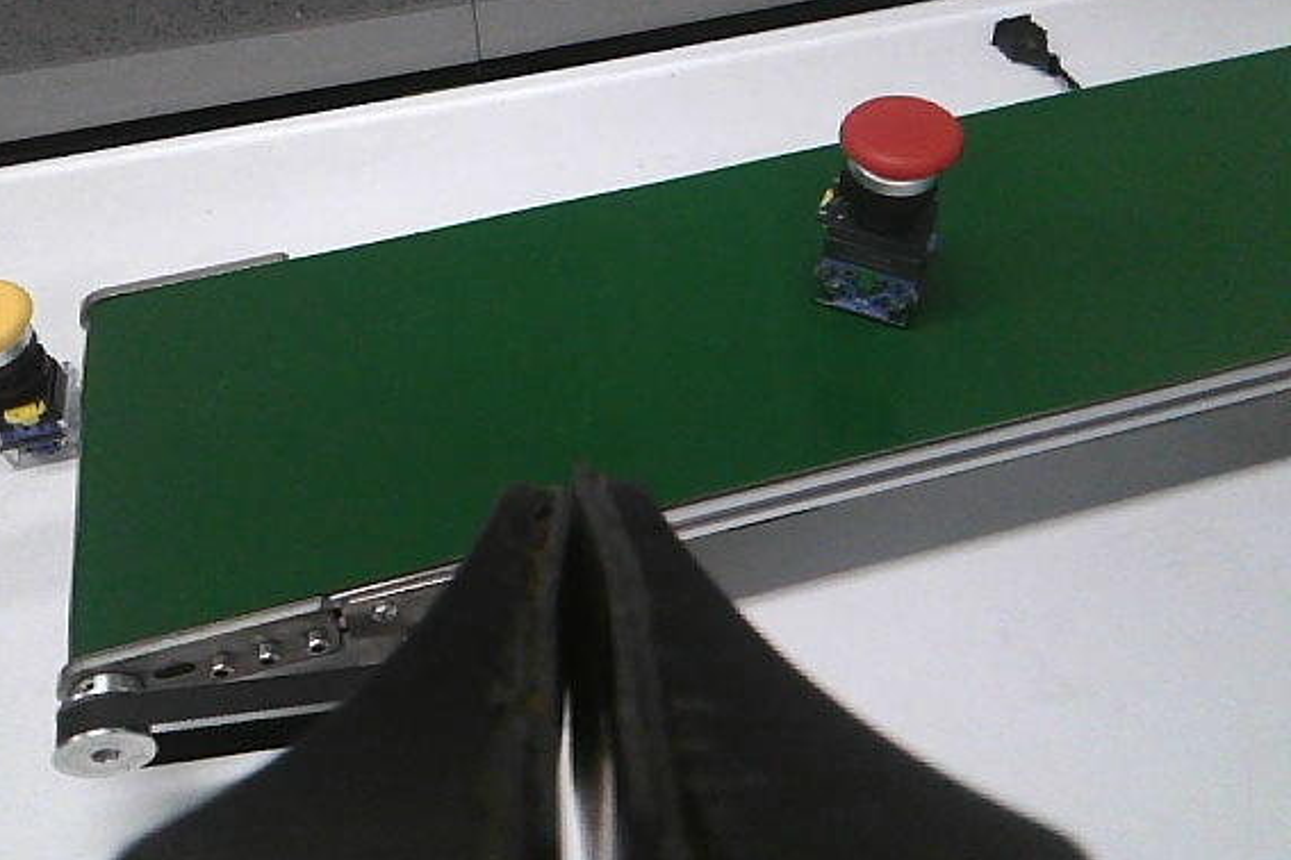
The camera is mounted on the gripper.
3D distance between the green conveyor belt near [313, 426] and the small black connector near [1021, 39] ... 44.1 centimeters.
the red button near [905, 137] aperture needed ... 3.7 centimeters.
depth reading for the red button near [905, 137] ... 35.6 centimeters.
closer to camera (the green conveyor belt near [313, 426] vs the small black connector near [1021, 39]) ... The green conveyor belt.
